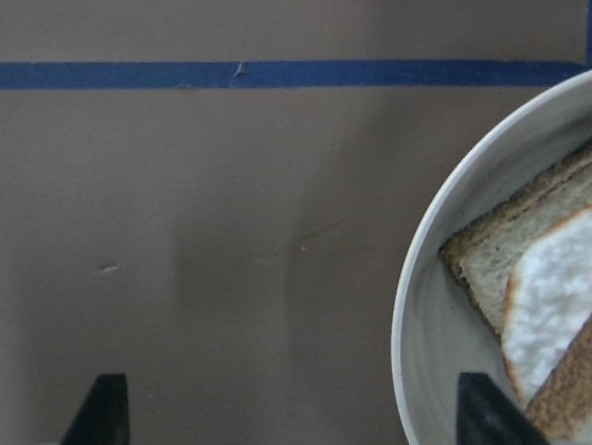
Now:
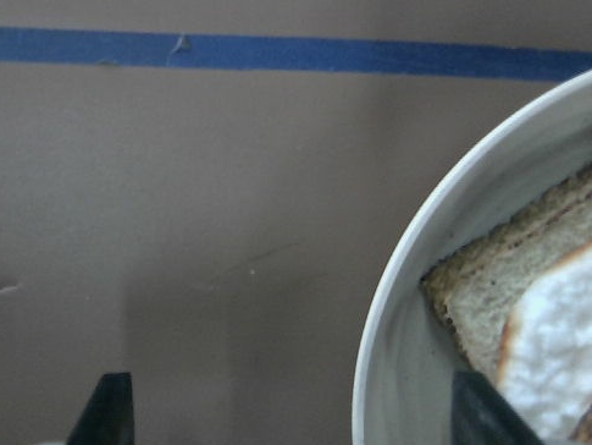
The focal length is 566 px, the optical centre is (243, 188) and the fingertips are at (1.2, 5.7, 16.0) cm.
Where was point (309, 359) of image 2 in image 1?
[353, 317]
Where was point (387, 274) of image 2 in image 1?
[413, 248]
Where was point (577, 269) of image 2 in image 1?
[564, 235]
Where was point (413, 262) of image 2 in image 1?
[433, 236]
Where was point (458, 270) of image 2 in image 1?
[469, 240]
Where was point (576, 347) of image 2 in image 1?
[565, 296]
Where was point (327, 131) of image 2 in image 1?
[359, 134]
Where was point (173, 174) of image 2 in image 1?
[237, 172]
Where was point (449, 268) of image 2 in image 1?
[462, 239]
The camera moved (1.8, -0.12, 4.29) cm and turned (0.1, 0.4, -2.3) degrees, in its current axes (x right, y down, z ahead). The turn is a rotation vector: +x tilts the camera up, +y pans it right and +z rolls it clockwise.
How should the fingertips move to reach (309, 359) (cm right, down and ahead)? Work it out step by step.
Same point in image 1: (353, 317)
Lens distortion: small
Corrected for the turn = (353, 317) rotated by (-0.1, -0.4, 2.3) degrees = (344, 322)
Disparity in y = 322 − 359 = -37 px
Pixels from centre = 322 − 188 = 134 px
Depth = (focal length × move down − pixels from centre × move ahead) / disparity = (566 × (-0.12) − 134 × 4.29) / (-37) = (-67.92 − 574.86) / (-37) = -642.78 / (-37) = 17.4 cm
Right of the camera = (x − centre x) × depth / focal length = (309 − 243) × 17.4 / 566 = 2.0 cm
Down from the camera = (y − centre y) × depth / focal length = (359 − 188) × 17.4 / 566 = 5.3 cm
From the fingertips = (right, down, depth) − fingertips = (2.0, 5.3, 17.4) − (1.2, 5.7, 16.0) = (0.8, -0.4, 1.4) cm
Would the fingertips close on that exact spot? maybe
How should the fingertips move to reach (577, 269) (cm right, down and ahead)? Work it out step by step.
Same point in image 1: (564, 235)
Lens distortion: small
Corrected for the turn = (564, 235) rotated by (-0.1, -0.4, 2.3) degrees = (557, 249)
Disparity in x = 557 − 577 = -20 px
Pixels from centre = 557 − 243 = 314 px
Depth = (focal length × move right − pixels from centre × move ahead) / disparity = (566 × 1.8 − 314 × 4.29) / (-20) = (1018.8 − 1347.06) / (-20) = -328.26 / (-20) = 16.4 cm
Right of the camera = (x − centre x) × depth / focal length = (577 − 243) × 16.4 / 566 = 9.7 cm
Down from the camera = (y − centre y) × depth / focal length = (269 − 188) × 16.4 / 566 = 2.3 cm
From the fingertips = (right, down, depth) − fingertips = (9.7, 2.3, 16.4) − (1.2, 5.7, 16.0) = (8.5, -3.4, 0.4) cm
Would the fingertips close on that exact spot? no
